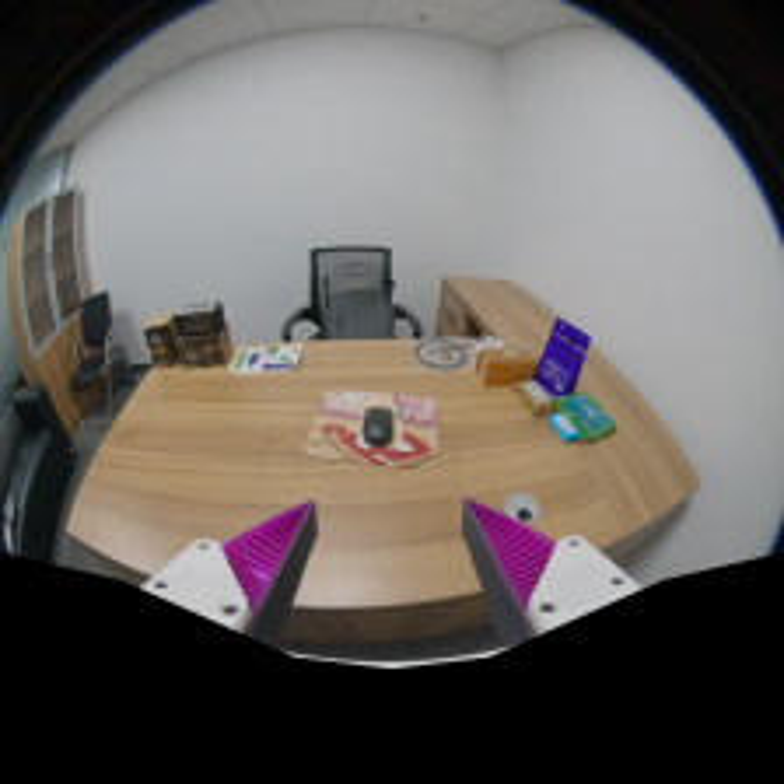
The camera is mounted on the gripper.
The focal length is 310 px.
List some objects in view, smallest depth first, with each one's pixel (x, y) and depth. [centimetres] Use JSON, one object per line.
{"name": "black computer mouse", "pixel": [376, 421], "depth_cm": 60.6}
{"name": "blue packet", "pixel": [558, 421], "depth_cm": 64.6}
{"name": "red and beige mouse pad", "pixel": [337, 414], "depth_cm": 64.8}
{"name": "green snack bag", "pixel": [582, 411], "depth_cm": 66.1}
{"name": "black and brown box", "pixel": [194, 320], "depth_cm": 68.6}
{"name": "small brown box", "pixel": [533, 393], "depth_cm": 70.8}
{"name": "black and brown box", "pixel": [162, 348], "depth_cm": 71.1}
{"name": "purple package", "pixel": [561, 362], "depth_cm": 72.0}
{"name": "black and brown box", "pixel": [194, 351], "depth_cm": 72.8}
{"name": "small brown box", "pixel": [498, 365], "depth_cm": 73.9}
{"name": "white and green booklet", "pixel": [281, 355], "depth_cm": 83.2}
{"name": "black mesh office chair", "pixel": [351, 285], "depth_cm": 140.5}

